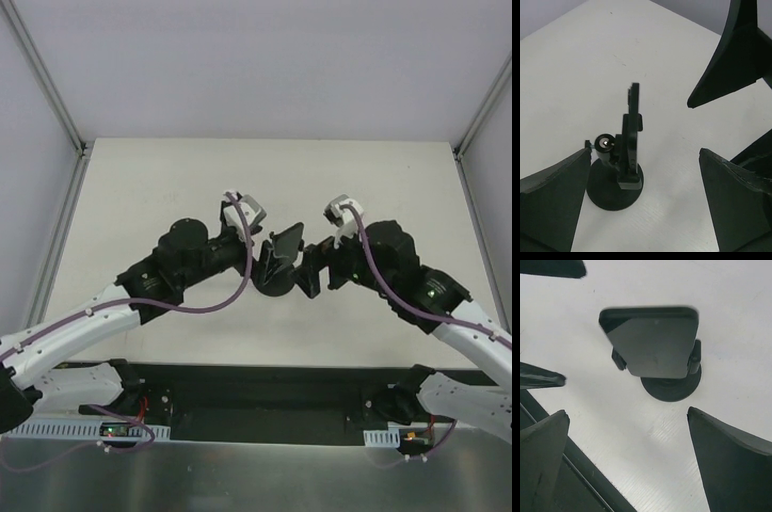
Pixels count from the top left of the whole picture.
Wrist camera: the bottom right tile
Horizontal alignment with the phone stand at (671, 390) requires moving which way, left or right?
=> right
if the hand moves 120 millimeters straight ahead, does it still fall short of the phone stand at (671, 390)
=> Yes.
